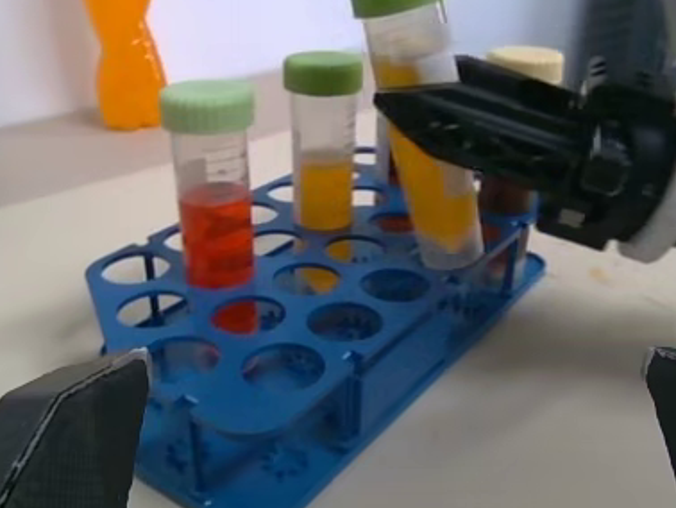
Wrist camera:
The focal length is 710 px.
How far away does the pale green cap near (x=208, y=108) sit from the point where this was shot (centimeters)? The depth is 24.4 cm.
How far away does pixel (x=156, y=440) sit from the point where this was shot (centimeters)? The depth is 25.4 cm.
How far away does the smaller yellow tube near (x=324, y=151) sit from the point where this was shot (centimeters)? The depth is 31.3 cm.
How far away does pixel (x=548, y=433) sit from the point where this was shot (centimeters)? The depth is 26.7 cm.
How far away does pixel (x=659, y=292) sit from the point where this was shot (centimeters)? The depth is 36.6 cm.
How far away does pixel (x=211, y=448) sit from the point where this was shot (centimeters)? The depth is 24.0 cm.
